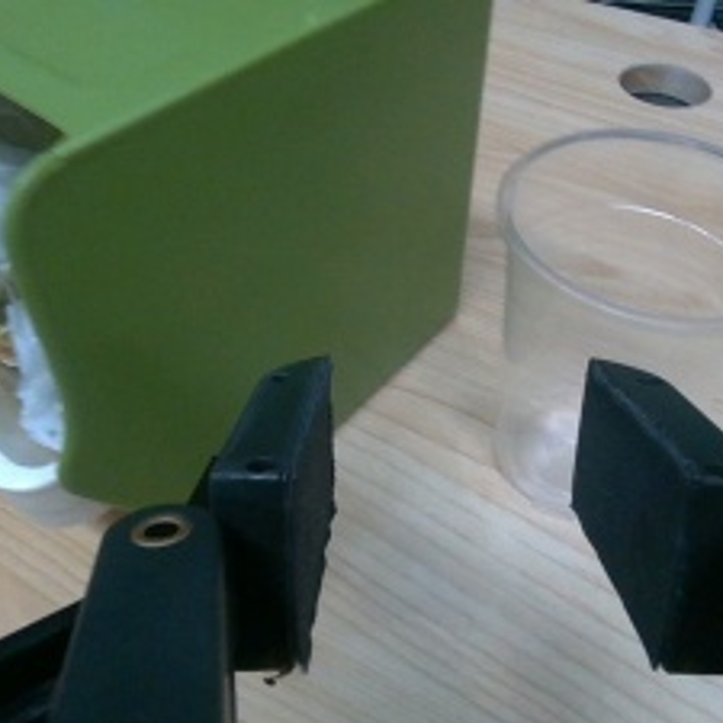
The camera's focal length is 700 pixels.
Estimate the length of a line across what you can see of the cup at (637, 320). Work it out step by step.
Real span ≈ 6.7 cm
Endpoints: (503, 186), (710, 393)
Span in the image = √((710 - 503)² + (393 - 186)²) = 293 px
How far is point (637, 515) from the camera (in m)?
0.084
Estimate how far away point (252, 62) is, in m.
0.124
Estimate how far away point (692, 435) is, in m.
0.080
